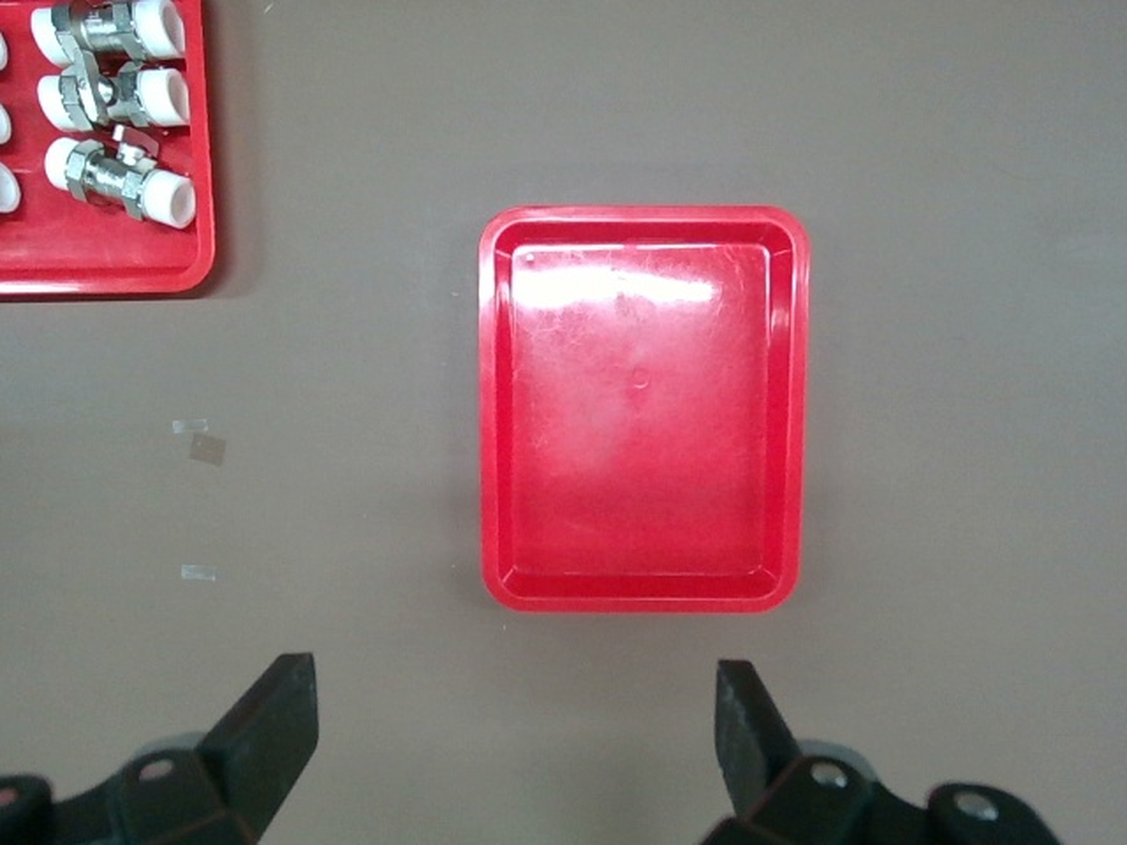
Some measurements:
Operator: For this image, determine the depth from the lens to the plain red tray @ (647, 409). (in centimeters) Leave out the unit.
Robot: 58
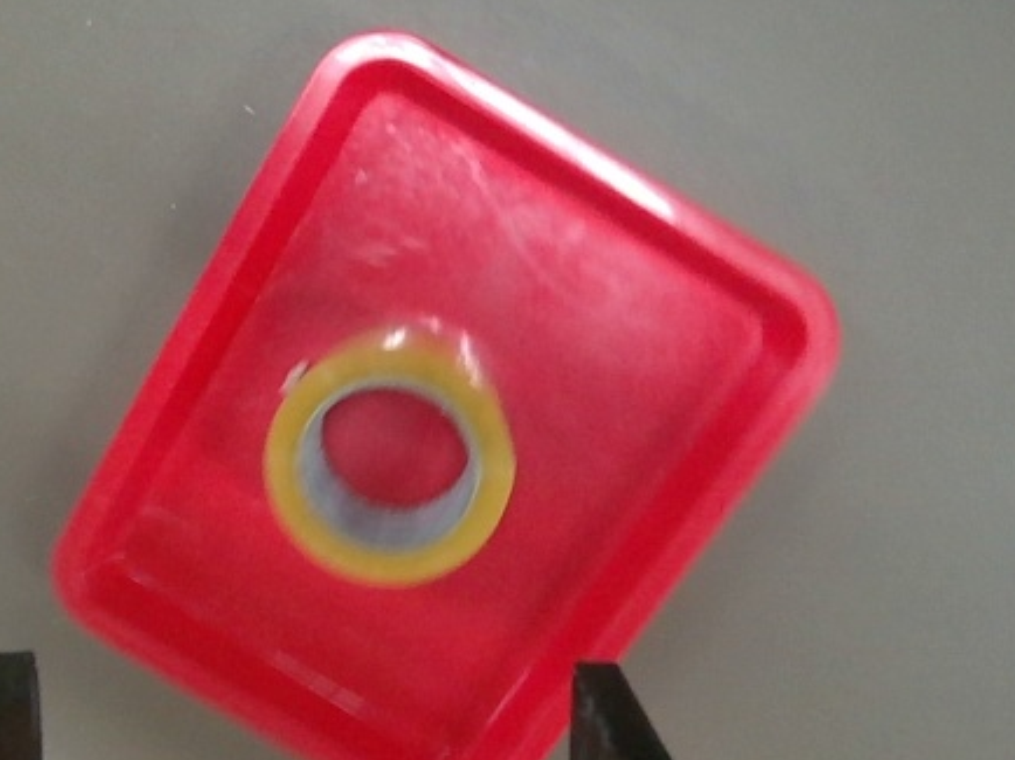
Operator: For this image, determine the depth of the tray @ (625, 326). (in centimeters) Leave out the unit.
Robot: 43
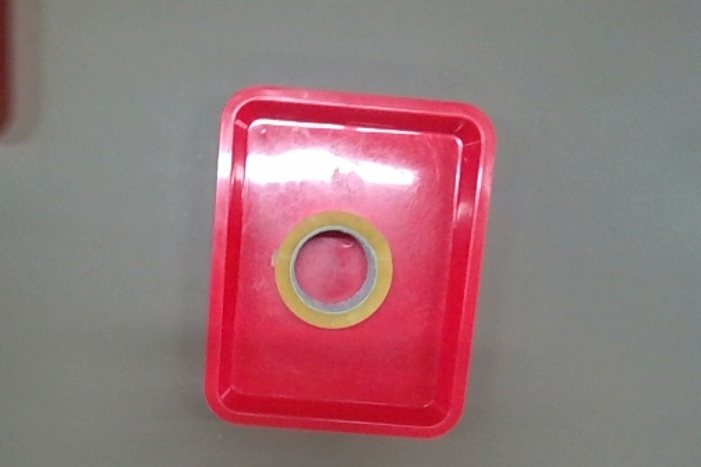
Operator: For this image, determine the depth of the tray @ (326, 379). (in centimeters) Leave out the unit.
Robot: 57
